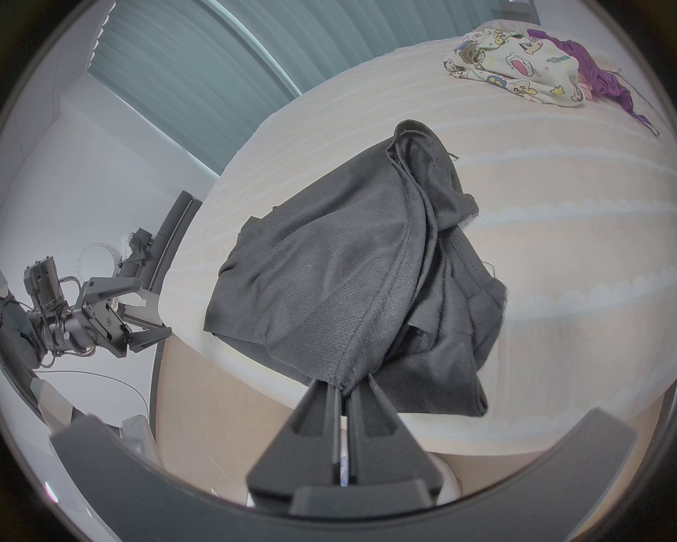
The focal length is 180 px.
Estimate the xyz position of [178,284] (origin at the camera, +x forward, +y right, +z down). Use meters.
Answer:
(0.461, -0.502, 0.041)

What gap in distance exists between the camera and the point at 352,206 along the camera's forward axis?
0.157 m

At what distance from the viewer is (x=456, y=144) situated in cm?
15.7

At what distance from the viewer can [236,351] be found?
0.201 metres

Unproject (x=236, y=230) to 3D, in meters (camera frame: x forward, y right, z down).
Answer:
(0.348, -0.214, -0.085)

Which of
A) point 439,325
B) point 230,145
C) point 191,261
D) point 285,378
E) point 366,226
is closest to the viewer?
point 439,325

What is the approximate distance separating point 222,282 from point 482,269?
0.284 m

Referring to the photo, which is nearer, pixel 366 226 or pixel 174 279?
pixel 366 226

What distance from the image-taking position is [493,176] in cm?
12.4

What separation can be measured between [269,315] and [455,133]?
28.9 centimetres

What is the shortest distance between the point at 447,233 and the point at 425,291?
54mm

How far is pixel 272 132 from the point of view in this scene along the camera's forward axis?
2.145 feet

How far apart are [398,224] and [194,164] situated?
271.2 centimetres

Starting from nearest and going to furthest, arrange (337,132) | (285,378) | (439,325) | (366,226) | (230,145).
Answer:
(439,325), (366,226), (285,378), (337,132), (230,145)

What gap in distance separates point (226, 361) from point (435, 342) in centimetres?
25.4

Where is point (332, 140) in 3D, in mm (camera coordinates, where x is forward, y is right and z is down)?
(301, -11, -249)

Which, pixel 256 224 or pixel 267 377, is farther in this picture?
pixel 256 224

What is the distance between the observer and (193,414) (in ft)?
2.761

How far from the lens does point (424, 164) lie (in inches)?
5.02

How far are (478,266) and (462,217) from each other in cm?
4.0

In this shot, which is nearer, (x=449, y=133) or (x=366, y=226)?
(x=366, y=226)

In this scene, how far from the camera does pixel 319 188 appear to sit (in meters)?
0.181

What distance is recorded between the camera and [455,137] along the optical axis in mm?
161
